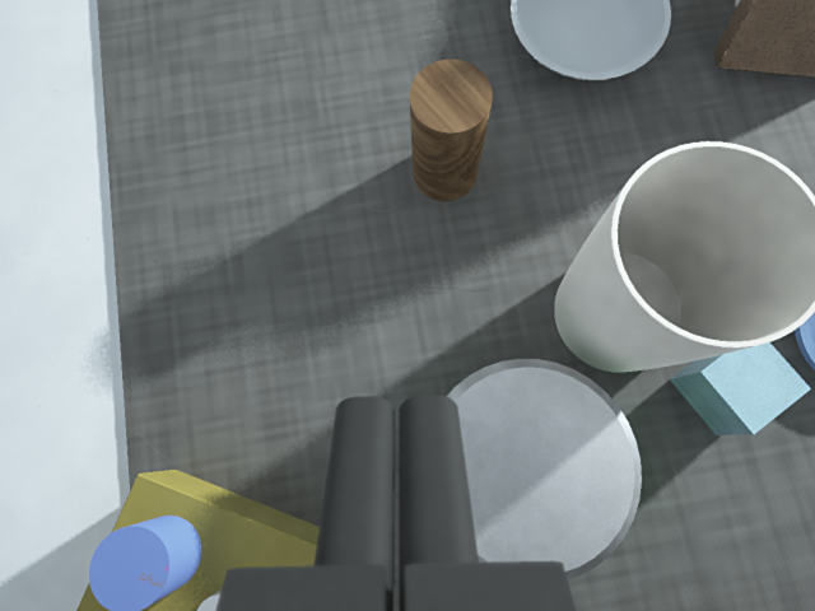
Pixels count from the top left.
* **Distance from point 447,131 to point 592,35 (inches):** 5.3
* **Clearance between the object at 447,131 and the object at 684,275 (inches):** 2.3
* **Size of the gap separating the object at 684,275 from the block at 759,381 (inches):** 0.3
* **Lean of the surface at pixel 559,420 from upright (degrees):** 90
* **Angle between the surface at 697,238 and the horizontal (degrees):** 87
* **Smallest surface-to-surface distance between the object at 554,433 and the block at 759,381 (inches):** 1.4
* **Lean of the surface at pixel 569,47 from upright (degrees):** 90
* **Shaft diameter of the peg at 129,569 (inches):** 1.1
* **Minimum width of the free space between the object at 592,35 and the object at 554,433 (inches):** 5.5
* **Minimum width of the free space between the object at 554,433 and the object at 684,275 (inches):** 0.4
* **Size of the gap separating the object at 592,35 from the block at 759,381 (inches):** 5.2
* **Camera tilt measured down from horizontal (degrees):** 77
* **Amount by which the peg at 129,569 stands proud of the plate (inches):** 1.1
